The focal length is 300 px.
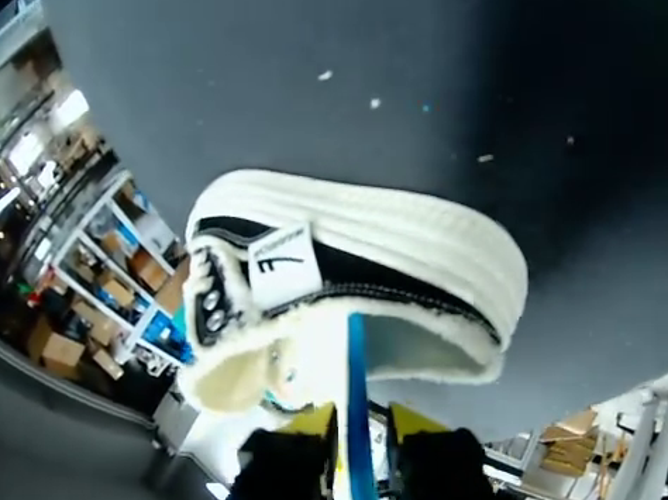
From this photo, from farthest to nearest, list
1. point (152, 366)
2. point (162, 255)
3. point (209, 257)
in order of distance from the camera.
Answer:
point (152, 366) > point (162, 255) > point (209, 257)

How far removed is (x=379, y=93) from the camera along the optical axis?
0.093 meters

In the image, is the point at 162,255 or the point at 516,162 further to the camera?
the point at 162,255

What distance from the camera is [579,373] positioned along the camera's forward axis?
0.126 m

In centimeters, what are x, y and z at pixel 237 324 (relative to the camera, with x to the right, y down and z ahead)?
(-4.3, 3.2, 12.2)

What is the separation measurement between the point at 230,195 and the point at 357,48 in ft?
0.414

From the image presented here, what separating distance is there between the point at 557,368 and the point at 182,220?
0.481 m

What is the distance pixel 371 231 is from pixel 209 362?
0.092 meters

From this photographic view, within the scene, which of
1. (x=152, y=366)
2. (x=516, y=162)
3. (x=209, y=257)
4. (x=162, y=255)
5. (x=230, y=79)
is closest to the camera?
(x=516, y=162)

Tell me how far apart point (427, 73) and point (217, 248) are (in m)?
0.144

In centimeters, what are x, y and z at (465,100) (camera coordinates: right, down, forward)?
(3.9, -4.7, 7.6)

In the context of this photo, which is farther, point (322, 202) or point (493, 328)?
point (322, 202)

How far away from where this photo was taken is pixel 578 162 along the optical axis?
0.064 m

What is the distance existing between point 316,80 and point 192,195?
23.8 cm

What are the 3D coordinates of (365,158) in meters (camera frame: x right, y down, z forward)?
(0.013, -0.039, 0.121)

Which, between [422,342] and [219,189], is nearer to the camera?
[422,342]

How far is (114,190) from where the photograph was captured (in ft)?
6.309

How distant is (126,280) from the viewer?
234.0 centimetres

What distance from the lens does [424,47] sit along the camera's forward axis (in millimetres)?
70

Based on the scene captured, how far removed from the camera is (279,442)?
0.068 m

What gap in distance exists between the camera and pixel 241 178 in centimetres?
18.4

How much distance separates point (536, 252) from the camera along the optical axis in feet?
0.325

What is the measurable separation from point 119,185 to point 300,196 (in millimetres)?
2588
